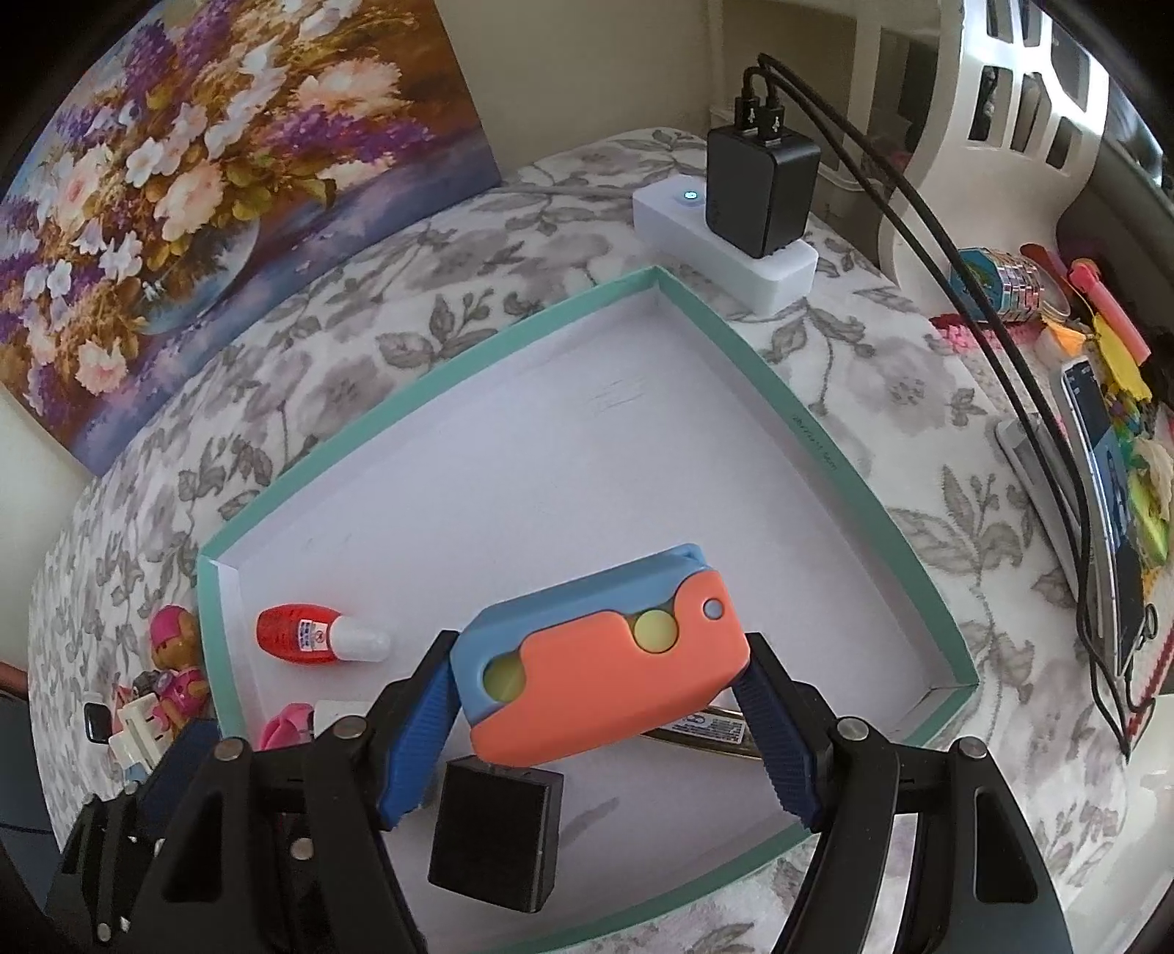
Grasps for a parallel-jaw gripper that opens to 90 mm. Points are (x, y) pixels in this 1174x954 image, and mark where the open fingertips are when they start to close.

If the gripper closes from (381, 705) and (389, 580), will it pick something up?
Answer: Yes

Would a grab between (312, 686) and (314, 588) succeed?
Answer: Yes

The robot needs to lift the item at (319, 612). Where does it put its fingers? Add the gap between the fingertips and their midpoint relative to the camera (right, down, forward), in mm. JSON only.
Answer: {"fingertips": [[326, 690], [335, 587]], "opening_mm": 48, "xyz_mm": [-121, 55, 175]}

